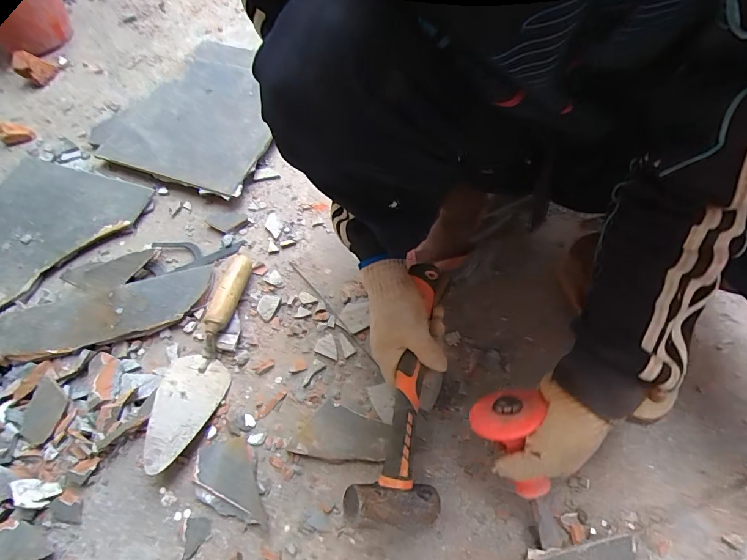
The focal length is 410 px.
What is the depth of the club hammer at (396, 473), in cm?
46.2
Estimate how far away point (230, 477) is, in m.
0.49
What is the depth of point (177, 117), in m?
0.79
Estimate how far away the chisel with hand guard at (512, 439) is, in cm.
42.0
